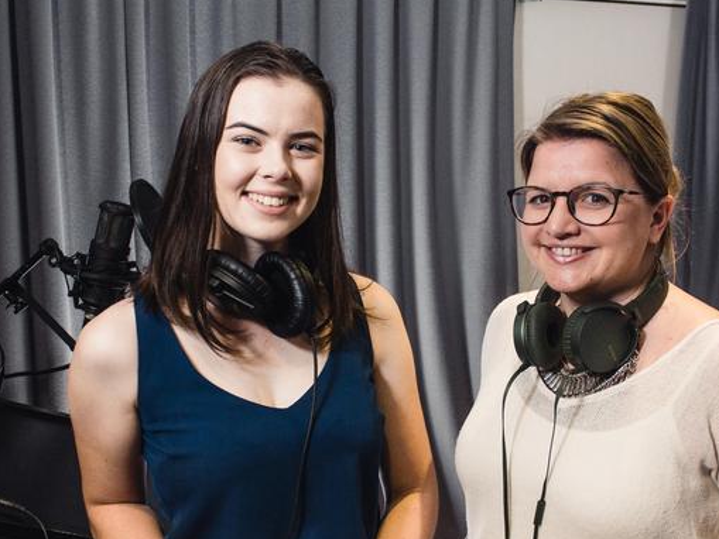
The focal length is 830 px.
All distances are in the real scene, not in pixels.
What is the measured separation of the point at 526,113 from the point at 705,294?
947 mm

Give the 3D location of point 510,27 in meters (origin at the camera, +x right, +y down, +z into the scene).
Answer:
(0.51, -0.82, 2.82)

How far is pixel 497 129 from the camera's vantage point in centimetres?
281

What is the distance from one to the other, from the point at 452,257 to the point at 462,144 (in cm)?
38

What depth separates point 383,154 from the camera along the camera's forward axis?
2.73 metres

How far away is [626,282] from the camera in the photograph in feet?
3.70

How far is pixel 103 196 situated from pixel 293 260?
5.19ft

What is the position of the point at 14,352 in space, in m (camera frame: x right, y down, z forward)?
(-1.03, 0.25, 2.48)

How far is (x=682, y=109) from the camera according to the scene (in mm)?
2978

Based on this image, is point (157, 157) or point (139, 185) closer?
point (139, 185)

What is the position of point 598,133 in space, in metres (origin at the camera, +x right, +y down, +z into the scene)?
(0.31, -0.18, 1.09)

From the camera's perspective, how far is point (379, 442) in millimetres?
1180

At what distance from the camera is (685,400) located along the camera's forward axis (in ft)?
3.28

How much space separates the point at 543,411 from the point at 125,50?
6.17ft

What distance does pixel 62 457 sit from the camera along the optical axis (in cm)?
165

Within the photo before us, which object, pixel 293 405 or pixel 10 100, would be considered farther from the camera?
pixel 10 100

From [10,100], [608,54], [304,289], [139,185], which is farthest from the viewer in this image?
[608,54]

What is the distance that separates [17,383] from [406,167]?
140 centimetres

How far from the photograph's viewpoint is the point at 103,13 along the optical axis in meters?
2.51

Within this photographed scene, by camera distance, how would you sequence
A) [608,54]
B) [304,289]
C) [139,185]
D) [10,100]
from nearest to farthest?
[304,289], [139,185], [10,100], [608,54]

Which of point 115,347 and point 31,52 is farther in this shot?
point 31,52

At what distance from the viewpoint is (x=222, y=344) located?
1157mm

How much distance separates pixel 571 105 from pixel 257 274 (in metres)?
0.48
